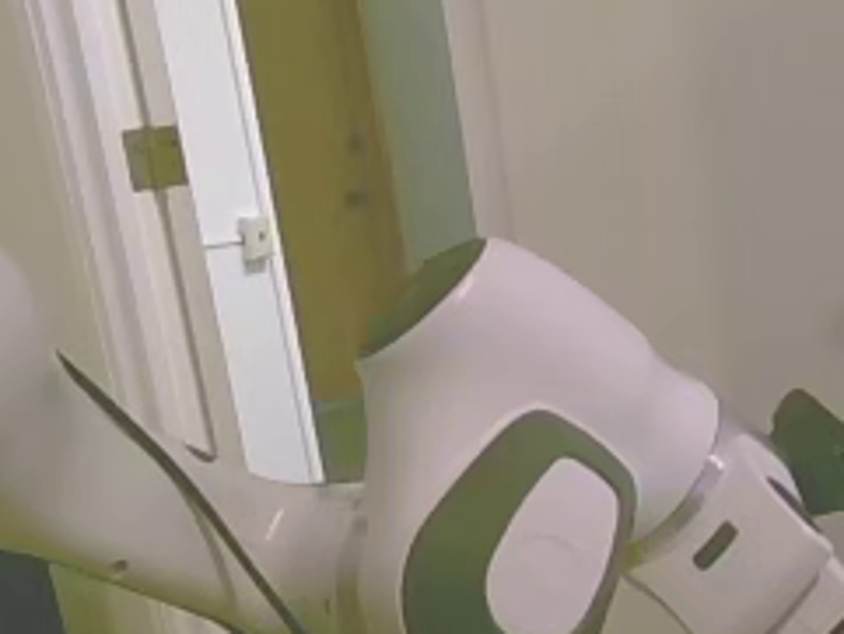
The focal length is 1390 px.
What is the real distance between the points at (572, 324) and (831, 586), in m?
0.143
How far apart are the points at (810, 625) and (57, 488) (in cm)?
28.7
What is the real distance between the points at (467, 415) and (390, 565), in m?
0.062
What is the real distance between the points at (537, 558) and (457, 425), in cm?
5.7
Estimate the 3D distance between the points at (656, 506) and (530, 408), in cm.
7.2
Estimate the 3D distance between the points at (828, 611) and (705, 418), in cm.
9.2
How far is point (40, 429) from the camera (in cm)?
45.9
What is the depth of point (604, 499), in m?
0.515
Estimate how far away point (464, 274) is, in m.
0.515
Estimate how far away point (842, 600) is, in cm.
53.7
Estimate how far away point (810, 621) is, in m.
0.540
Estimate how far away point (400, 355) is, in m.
0.511
